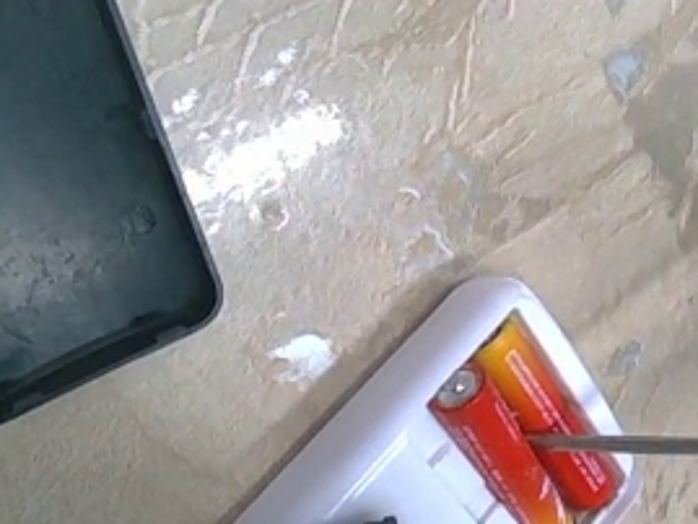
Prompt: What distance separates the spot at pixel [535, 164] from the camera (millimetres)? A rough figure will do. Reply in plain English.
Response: The spot at pixel [535, 164] has a depth from the camera of 174 millimetres.

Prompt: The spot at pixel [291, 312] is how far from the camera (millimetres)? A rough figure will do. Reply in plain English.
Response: The distance from the camera to the spot at pixel [291, 312] is 156 millimetres.

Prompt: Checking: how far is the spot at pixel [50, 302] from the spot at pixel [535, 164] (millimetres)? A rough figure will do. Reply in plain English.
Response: The Euclidean distance from the spot at pixel [50, 302] to the spot at pixel [535, 164] measures 84 millimetres.

